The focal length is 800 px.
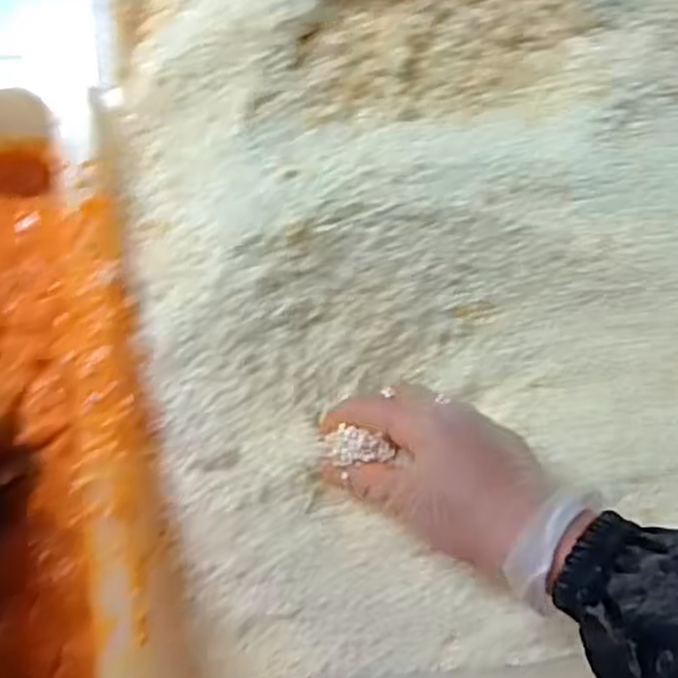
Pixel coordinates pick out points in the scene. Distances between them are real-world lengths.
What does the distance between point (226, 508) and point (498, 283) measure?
0.705 feet

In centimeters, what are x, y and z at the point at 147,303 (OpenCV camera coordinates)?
(-10.0, -2.1, 46.3)

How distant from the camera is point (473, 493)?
39.5 centimetres

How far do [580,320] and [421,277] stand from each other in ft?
0.379

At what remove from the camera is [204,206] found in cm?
45.9

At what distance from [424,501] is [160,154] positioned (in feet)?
0.800

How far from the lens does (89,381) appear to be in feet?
1.424

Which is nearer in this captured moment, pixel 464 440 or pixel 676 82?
pixel 464 440

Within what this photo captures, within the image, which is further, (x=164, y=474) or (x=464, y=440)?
(x=164, y=474)

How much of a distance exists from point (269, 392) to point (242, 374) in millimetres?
18

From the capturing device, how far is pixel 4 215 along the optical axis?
0.539 meters

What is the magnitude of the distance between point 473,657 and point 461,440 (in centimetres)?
13.1

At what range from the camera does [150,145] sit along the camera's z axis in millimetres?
472

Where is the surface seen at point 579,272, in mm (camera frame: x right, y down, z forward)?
(161, -45, 510)

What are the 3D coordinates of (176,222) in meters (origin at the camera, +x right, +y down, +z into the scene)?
(-0.086, -0.066, 0.464)

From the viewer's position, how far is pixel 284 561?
45.6 centimetres

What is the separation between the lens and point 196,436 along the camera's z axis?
45.8 centimetres

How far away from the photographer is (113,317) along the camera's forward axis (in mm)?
446

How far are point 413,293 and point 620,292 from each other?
0.460 ft

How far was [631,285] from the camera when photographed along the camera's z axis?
50.4 centimetres
